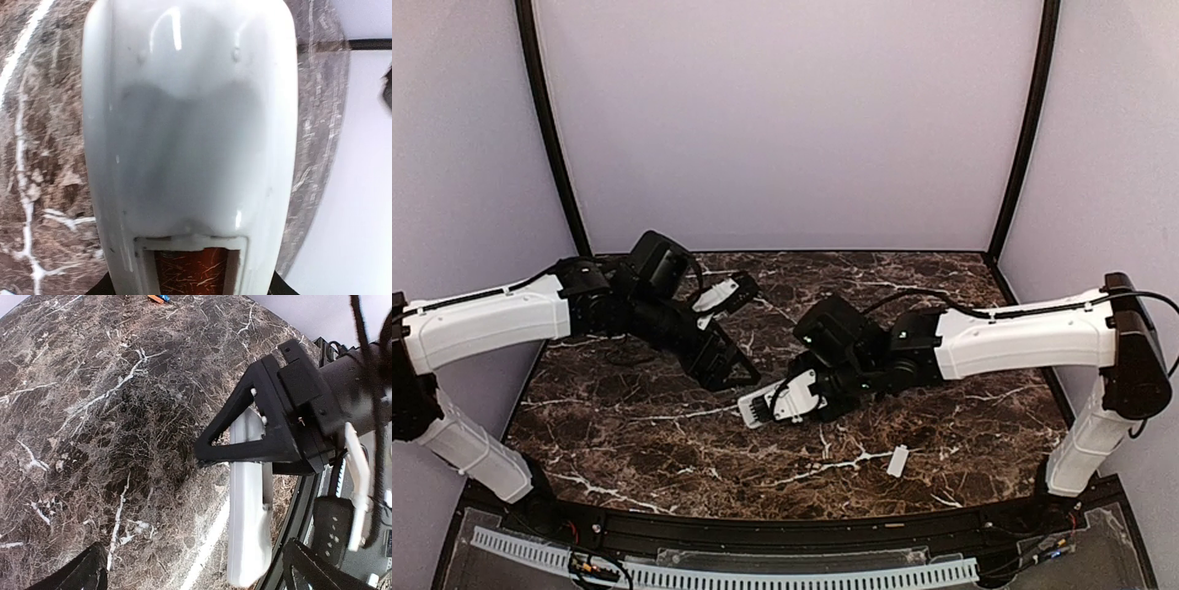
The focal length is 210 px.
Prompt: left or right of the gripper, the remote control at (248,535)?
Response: right

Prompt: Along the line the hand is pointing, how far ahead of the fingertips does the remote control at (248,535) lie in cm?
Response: 3.0 centimetres

